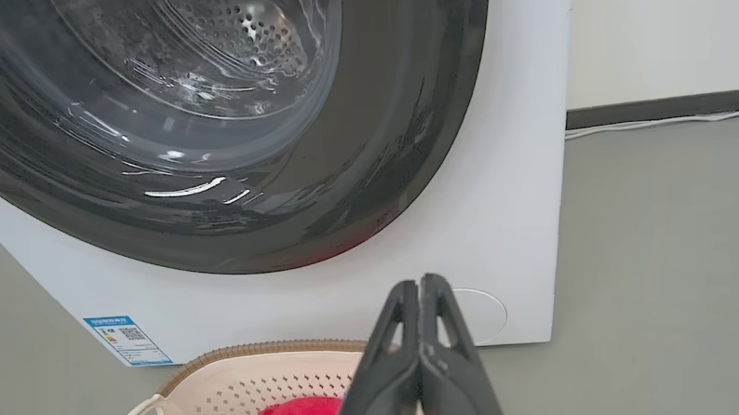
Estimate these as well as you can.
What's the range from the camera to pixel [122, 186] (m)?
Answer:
0.480 meters.
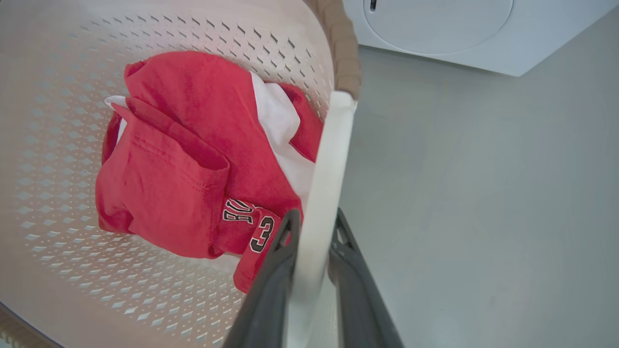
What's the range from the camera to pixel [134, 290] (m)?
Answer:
0.183 meters.
